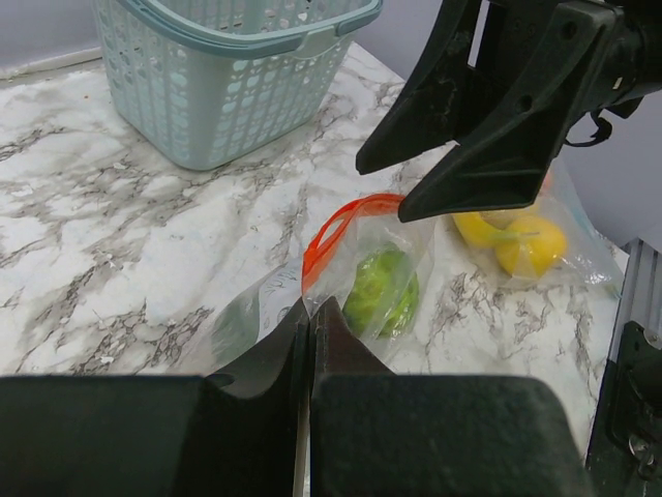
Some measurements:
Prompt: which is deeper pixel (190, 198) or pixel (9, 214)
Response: Pixel (190, 198).

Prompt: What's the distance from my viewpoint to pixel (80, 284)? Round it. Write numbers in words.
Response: Thirty-four centimetres.

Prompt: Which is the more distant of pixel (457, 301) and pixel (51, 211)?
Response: Pixel (457, 301).

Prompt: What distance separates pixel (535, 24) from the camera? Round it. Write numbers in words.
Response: Twenty centimetres.

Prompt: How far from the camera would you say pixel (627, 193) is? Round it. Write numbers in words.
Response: Sixty-five centimetres.

